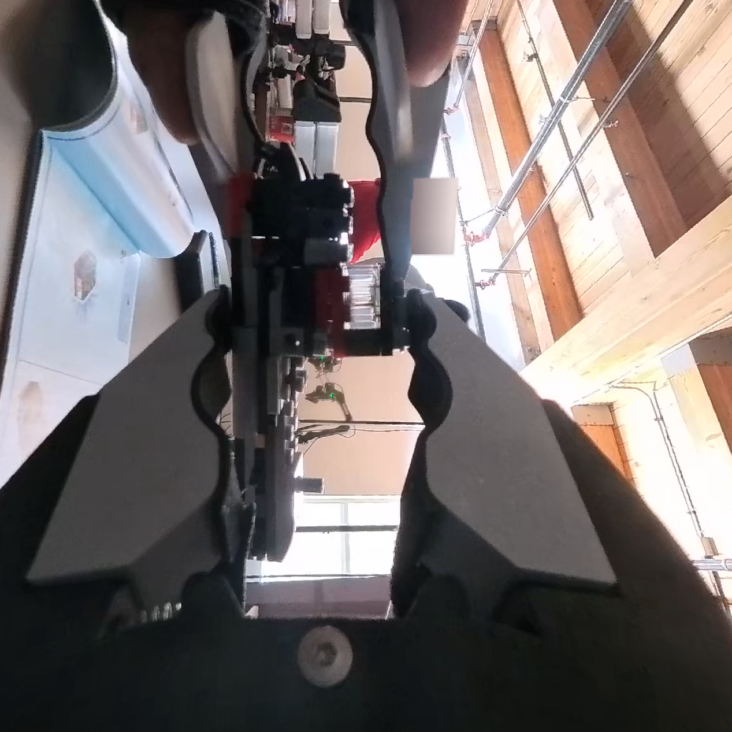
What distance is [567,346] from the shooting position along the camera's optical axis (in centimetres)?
329.8

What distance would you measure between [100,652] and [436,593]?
40 millimetres

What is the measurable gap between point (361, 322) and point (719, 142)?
3.757 m

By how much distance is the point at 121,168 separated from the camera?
0.221 meters

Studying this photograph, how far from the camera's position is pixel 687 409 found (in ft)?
9.290

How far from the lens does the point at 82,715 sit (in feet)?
0.150

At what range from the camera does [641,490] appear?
365.1cm

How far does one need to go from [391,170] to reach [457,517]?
100 millimetres

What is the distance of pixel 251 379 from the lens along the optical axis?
0.123 m

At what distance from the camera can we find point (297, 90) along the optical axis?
110.6 cm

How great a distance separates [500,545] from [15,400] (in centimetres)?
19.2

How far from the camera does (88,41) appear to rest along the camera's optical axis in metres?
0.224

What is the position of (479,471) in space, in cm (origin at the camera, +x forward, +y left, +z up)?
(8.1, -1.8, -1.7)

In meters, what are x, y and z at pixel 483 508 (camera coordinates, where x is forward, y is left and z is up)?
(0.075, -0.017, -0.021)

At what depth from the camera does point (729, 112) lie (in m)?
2.854

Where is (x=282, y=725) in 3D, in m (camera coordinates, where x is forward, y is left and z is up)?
(0.047, 0.009, -0.035)
